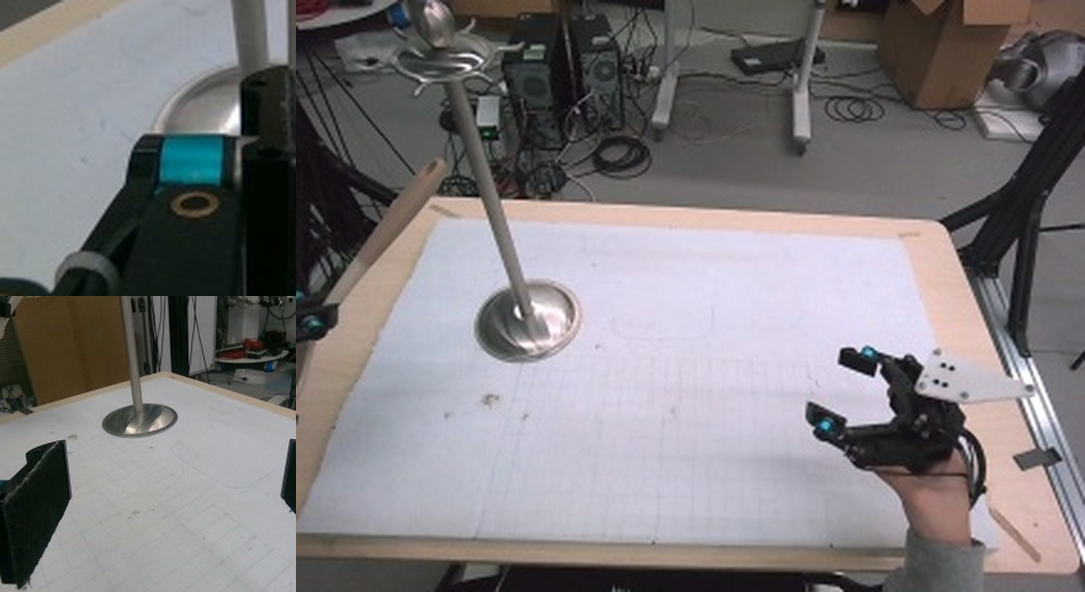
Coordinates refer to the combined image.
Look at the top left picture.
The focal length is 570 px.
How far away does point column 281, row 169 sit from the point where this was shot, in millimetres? 72 millimetres
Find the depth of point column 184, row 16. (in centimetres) 49 centimetres
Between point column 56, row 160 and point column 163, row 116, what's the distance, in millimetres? 77 millimetres
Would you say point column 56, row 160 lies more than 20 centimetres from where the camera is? Yes
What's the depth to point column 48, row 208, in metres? 0.38 metres
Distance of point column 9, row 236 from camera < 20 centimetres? No
